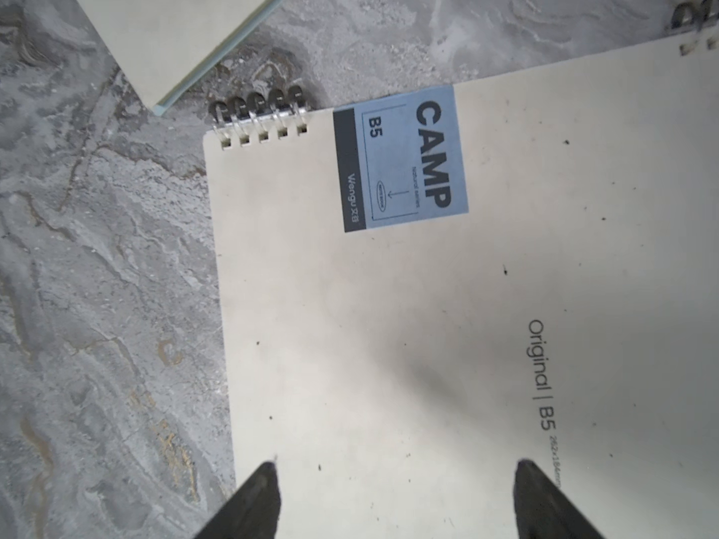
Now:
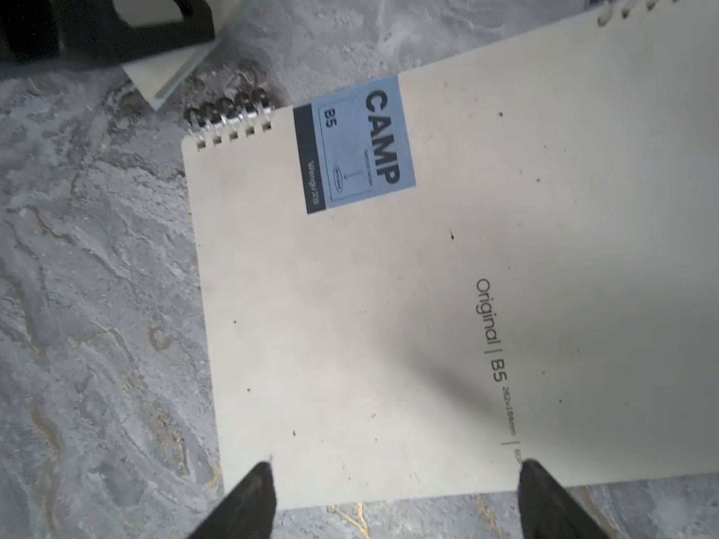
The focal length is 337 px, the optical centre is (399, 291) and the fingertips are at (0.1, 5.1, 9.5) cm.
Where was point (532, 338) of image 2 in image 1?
[585, 388]
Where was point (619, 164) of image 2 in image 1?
[690, 210]
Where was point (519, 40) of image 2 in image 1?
[592, 61]
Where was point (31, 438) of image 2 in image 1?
[20, 449]
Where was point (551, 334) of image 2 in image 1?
[606, 385]
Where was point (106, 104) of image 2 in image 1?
[114, 84]
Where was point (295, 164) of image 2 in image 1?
[333, 174]
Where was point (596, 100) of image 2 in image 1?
[672, 138]
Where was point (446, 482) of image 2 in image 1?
[483, 530]
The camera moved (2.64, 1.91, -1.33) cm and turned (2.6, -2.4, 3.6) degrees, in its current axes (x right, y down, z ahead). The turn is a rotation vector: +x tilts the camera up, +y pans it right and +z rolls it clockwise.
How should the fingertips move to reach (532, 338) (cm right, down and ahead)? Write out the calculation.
Match in image 1: (585, 388)
Lens distortion: small
Corrected for the turn = (585, 388) rotated by (-2.6, 2.4, -3.6) degrees = (613, 395)
Shift in x = 613 - 532 = 81 px
Pixels from centre = 613 - 399 = 214 px
Depth = (focal length * move right - pixels from centre * move ahead) / shift = (337 * 2.64 - 214 * (-1.33)) / 81 = (889.68 - (-284.62)) / 81 = 1174.3 / 81 = 14.5 cm
Right of the camera = (x - centre x) * depth / focal length = (532 - 399) * 14.5 / 337 = 5.7 cm
Down from the camera = (y - centre y) * depth / focal length = (338 - 291) * 14.5 / 337 = 2.0 cm
From the fingertips = (right, down, depth) - fingertips = (5.7, 2.0, 14.5) - (0.1, 5.1, 9.5) = (5.6, -3.1, 5.0) cm
Between the fingers? no
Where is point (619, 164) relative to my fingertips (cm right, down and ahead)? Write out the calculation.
Match in image 1: (690, 210)
Lens distortion: small
Corrected for the turn = (690, 210) rotated by (-2.6, 2.4, -3.6) degrees = (707, 204)
Shift in x = 707 - 619 = 88 px
Pixels from centre = 707 - 399 = 308 px
Depth = (focal length * move right - pixels from centre * move ahead) / shift = (337 * 2.64 - 308 * (-1.33)) / 88 = (889.68 - (-409.64)) / 88 = 1299.32 / 88 = 14.8 cm
Right of the camera: about 9.7 cm
Down from the camera: about -5.2 cm
From the fingertips = (right, down, depth) - fingertips = (9.7, -5.2, 14.8) - (0.1, 5.1, 9.5) = (9.6, -10.3, 5.3) cm
Between the fingers? no
